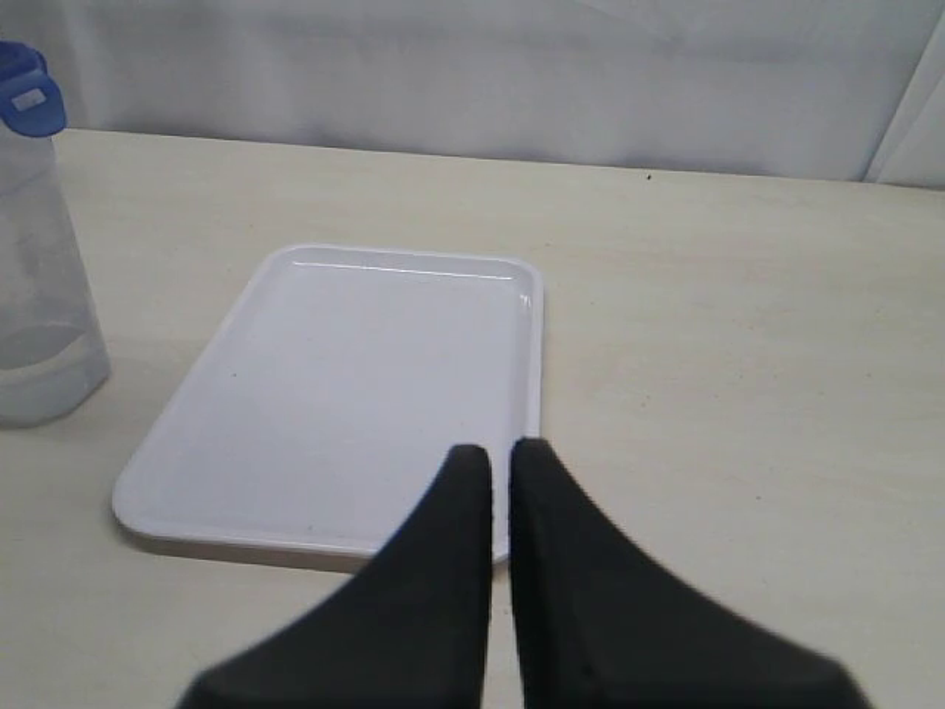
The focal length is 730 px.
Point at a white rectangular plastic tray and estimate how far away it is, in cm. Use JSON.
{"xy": [356, 362], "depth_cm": 44.2}
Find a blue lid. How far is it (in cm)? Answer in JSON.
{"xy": [31, 96], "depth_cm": 31.1}
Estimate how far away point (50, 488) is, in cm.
35.5
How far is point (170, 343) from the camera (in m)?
0.452
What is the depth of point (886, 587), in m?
0.332
